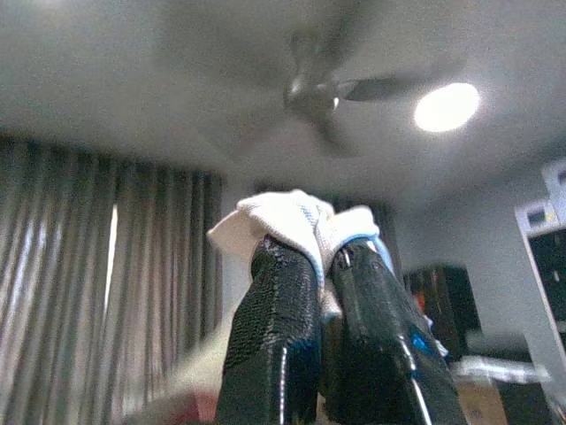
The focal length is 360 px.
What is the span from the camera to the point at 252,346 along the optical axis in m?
0.06

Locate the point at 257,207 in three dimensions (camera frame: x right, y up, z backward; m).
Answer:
(-0.007, 0.001, -0.089)

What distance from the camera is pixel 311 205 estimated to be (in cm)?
9.2

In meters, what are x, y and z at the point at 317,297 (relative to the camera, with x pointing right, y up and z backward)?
(0.006, -0.016, -0.067)

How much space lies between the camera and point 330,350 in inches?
2.58

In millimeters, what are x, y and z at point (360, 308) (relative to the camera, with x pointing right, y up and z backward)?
(13, -17, -65)

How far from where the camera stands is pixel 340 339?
65mm

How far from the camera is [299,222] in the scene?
3.33 inches

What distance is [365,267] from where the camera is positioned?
2.87 inches

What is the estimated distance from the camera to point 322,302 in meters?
0.07

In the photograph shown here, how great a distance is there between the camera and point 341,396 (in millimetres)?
65

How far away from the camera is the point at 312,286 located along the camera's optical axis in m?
0.07
